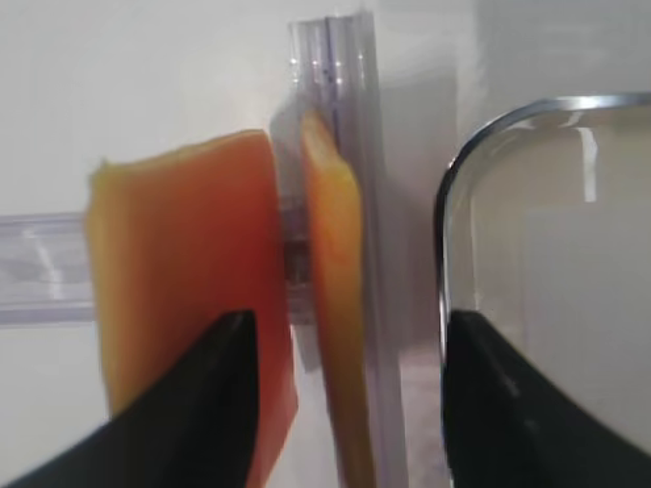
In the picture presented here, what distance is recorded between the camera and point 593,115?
161mm

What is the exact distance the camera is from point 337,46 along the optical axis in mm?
173

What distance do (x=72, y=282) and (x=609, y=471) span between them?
176mm

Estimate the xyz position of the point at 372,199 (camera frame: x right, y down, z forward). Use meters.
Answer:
(0.014, -0.013, 0.185)

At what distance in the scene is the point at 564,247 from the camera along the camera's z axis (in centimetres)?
18.2

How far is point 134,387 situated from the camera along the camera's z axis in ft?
0.309

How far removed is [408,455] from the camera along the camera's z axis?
210 mm

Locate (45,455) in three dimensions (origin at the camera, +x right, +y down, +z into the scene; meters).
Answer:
(-0.095, 0.071, 0.231)

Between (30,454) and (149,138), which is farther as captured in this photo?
(30,454)

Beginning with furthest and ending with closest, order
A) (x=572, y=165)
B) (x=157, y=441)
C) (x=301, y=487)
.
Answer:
1. (x=301, y=487)
2. (x=572, y=165)
3. (x=157, y=441)

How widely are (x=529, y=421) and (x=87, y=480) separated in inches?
2.00

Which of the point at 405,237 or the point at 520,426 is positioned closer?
the point at 520,426

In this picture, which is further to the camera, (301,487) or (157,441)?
(301,487)

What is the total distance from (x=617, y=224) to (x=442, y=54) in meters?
0.068

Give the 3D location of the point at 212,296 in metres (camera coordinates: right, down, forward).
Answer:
(-0.021, 0.009, 0.120)

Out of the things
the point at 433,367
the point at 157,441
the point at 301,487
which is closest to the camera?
the point at 157,441

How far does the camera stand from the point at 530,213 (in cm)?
18.0

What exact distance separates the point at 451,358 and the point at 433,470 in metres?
0.113

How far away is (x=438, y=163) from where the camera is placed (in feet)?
0.589

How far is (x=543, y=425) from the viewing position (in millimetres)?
81

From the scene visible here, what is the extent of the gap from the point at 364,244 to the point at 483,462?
0.328ft

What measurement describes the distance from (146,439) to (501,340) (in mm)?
56

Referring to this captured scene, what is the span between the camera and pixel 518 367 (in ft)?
0.313
